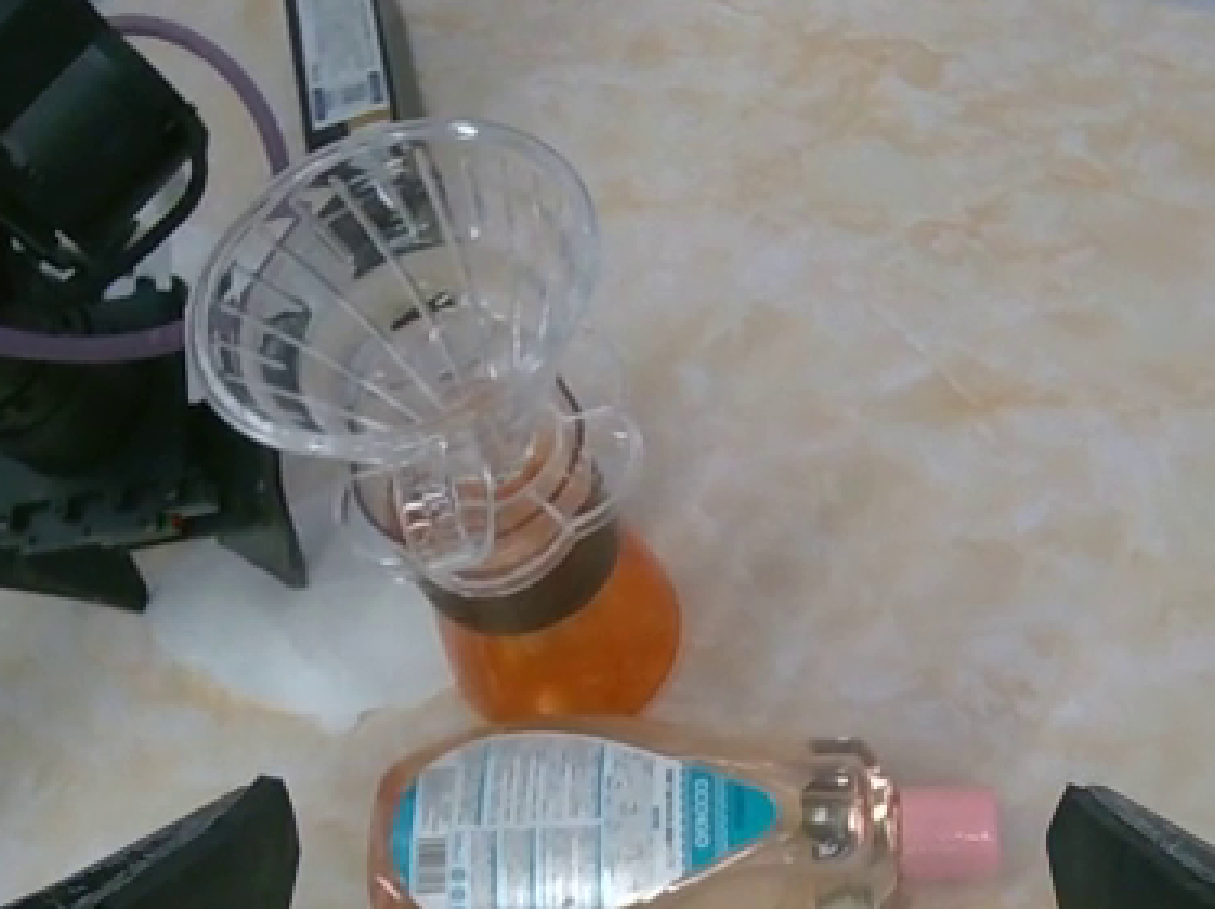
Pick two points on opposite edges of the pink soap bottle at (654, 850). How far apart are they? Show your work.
True size ≈ 20.1 cm
Endpoints: (371, 850), (998, 850)
Size in the image = 998 - 371 = 627 px
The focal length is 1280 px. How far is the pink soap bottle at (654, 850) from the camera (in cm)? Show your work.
Distance = focal length · true size / size in the image = 1280 · 20.1 / 627 = 41.0 cm
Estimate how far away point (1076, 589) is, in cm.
47.3
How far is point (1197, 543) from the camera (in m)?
0.47
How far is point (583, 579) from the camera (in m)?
0.40
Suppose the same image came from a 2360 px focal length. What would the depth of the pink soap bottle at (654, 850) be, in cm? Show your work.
Distance = focal length · true size / size in the image = 2360 · 20.1 / 627 = 75.7 cm
